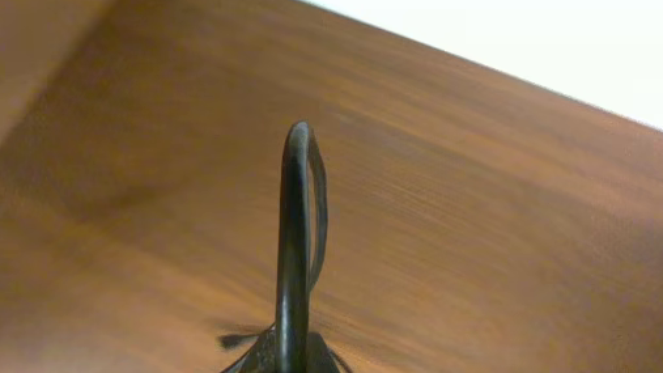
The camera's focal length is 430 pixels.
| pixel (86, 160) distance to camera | 0.508 m. |
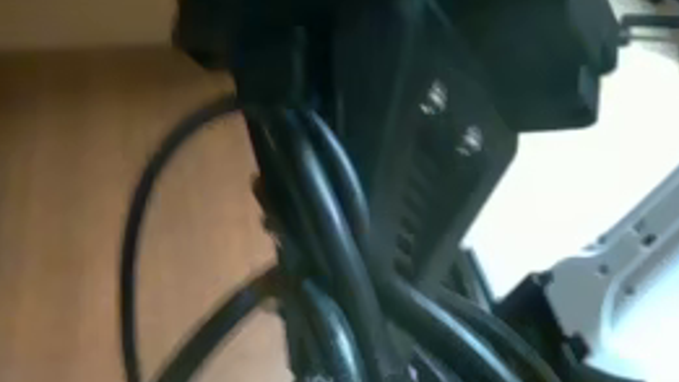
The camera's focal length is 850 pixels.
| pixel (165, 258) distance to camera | 0.699 m. |
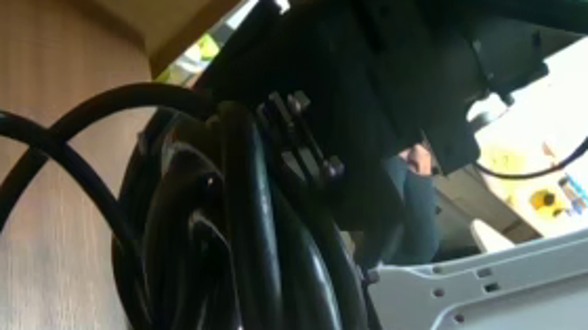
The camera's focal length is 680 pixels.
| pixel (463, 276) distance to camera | 0.380 m. |
